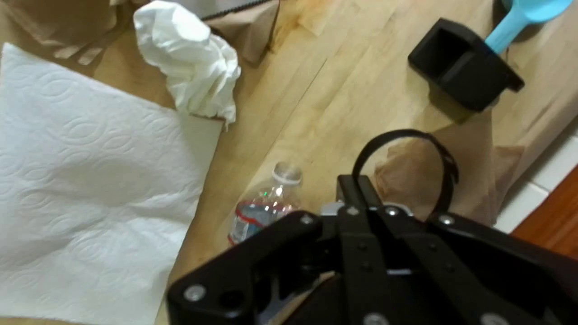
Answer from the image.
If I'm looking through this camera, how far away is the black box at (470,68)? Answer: 289 mm
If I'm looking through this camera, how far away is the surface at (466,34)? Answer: 273 mm
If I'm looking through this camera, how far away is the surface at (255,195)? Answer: 335 mm
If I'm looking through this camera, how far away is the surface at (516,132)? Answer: 389 mm
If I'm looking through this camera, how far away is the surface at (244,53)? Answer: 272 mm
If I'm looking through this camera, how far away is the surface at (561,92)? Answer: 378 mm
